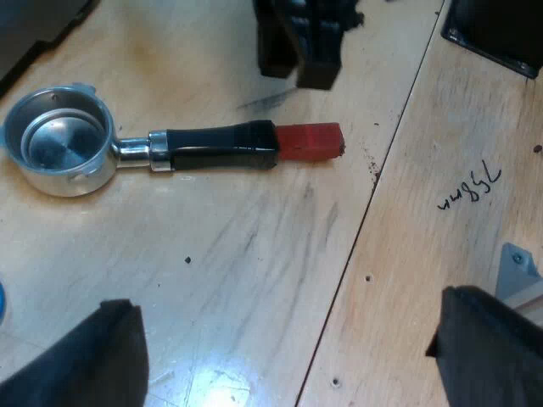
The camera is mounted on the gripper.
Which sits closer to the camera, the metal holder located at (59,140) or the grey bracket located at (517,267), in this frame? It looks like the metal holder is nearer.
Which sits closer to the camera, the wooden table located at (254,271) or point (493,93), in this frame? It looks like the wooden table located at (254,271) is nearer.
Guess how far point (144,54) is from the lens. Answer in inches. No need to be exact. Somewhere near 15 inches.
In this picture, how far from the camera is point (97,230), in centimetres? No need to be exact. About 31 centimetres.
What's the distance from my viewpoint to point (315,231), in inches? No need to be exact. 14 inches or so.
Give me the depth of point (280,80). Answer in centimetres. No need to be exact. 40 centimetres.
